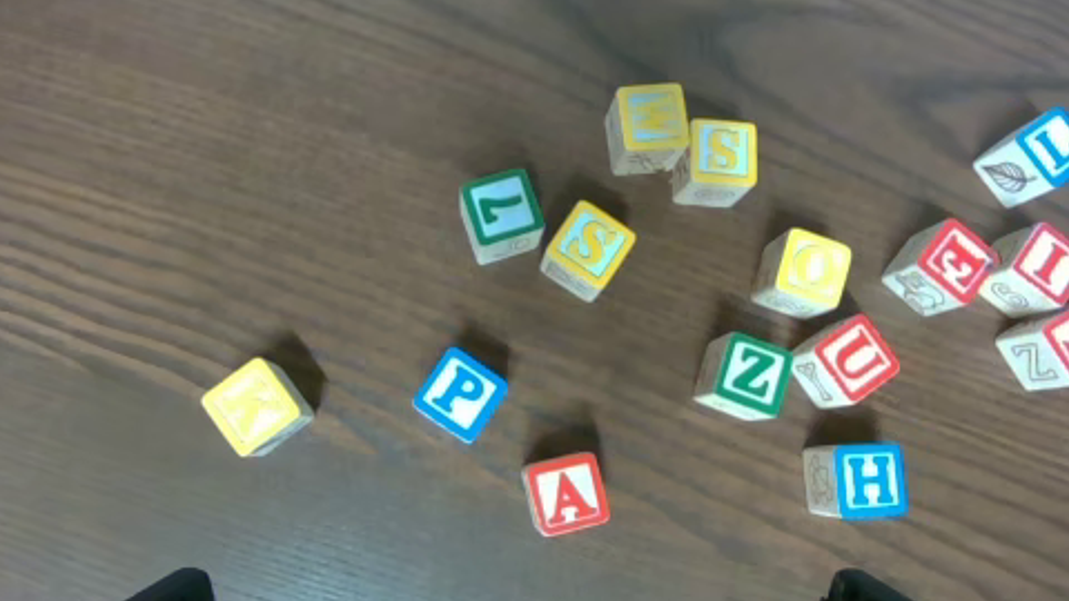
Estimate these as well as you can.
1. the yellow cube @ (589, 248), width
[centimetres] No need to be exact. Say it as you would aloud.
three centimetres
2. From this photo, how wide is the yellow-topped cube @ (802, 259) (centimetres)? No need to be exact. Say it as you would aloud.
four centimetres
